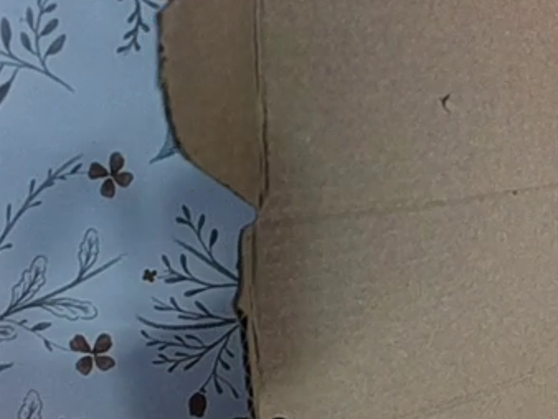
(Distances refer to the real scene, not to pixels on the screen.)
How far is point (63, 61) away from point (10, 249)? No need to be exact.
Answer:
Roughly 59 millimeters.
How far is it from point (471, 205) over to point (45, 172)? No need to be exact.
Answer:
Roughly 119 millimeters.
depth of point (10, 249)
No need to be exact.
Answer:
Roughly 155 millimeters.
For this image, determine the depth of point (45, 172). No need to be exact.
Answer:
Roughly 155 millimeters.
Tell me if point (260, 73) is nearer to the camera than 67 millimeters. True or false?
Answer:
False.
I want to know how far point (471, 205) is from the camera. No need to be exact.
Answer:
Roughly 134 millimeters.
